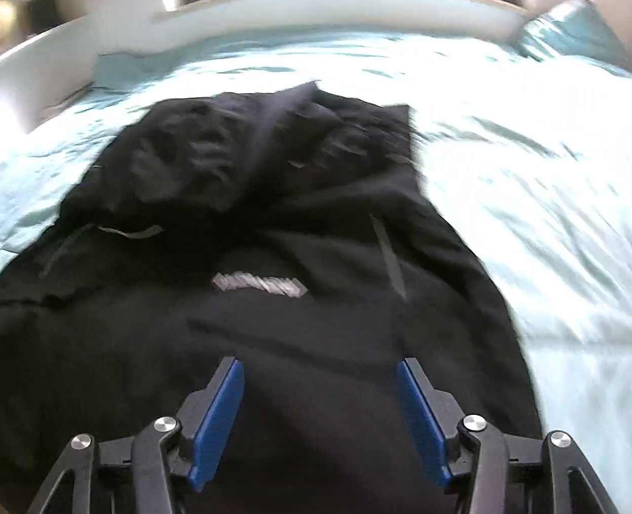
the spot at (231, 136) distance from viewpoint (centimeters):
27.3
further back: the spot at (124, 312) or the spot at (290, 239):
spot at (290, 239)
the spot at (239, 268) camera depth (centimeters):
23.5
